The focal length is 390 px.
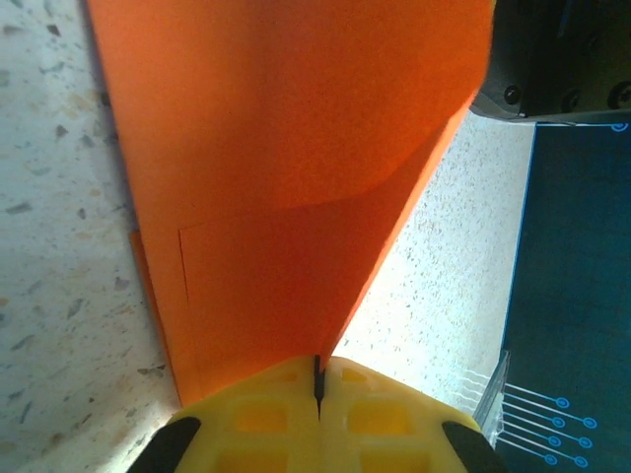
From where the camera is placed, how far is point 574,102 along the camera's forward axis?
0.108m

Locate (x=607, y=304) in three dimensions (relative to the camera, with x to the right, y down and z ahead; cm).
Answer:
(42.9, 10.1, 55.7)

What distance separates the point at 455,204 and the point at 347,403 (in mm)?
215

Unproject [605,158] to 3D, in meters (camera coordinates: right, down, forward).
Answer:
(0.403, -0.108, 0.526)

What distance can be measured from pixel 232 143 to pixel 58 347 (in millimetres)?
51

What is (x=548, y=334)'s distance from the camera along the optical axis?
60.9cm

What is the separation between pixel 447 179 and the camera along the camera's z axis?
0.763 ft

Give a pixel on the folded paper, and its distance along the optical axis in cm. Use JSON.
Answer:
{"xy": [296, 177], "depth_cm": 9.0}

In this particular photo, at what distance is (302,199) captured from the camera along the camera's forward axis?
9.2 centimetres

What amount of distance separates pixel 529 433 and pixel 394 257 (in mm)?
657

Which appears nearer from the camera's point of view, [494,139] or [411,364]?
[411,364]

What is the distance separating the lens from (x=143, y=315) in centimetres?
8.1

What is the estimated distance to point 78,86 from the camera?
0.065 m

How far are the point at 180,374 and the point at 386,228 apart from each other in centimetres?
6.0

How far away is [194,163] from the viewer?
0.077 meters

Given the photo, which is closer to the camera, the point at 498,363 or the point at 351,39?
the point at 351,39

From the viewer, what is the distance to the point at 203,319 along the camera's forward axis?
8.7cm

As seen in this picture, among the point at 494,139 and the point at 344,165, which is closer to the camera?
the point at 344,165
